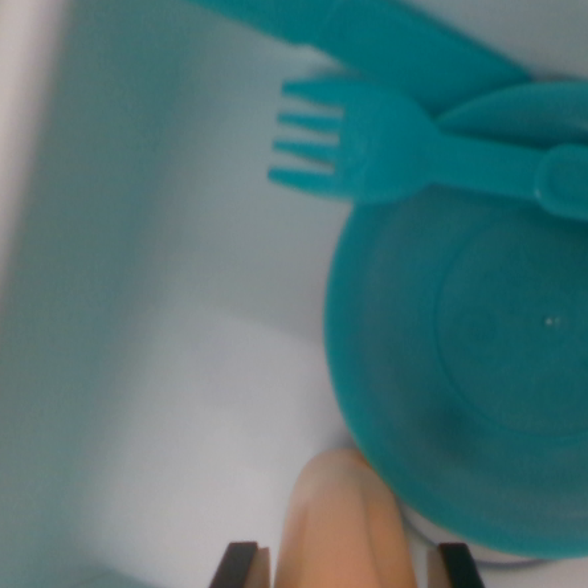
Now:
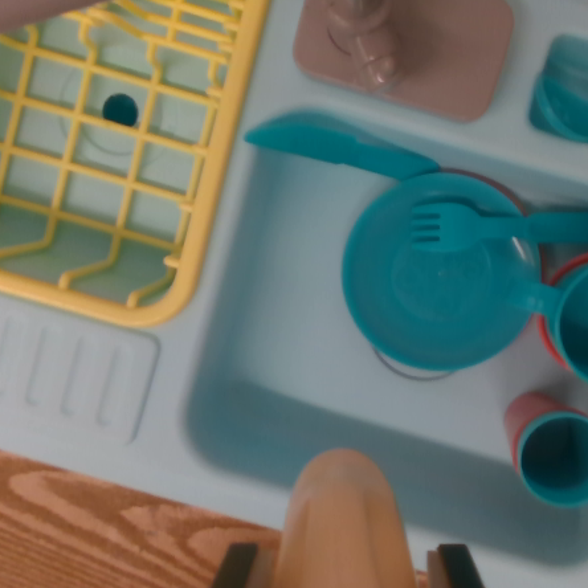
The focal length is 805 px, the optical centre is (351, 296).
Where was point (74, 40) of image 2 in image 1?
out of view
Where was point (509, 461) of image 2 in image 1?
out of view
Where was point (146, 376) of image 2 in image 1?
out of view
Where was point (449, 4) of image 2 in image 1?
out of view
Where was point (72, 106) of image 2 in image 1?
out of view
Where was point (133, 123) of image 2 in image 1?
out of view
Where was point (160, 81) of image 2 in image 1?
out of view
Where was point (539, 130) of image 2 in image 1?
out of view
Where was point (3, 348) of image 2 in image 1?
out of view
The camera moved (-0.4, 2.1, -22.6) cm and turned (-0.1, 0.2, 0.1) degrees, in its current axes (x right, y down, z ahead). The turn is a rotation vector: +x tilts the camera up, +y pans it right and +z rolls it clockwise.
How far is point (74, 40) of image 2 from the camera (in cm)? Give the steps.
Match in image 1: out of view, so can't triangulate
Depth by eye ≈ 40.2 cm
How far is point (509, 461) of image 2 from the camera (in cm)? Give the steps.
Match in image 1: out of view, so can't triangulate
Depth by eye ≈ 42.4 cm
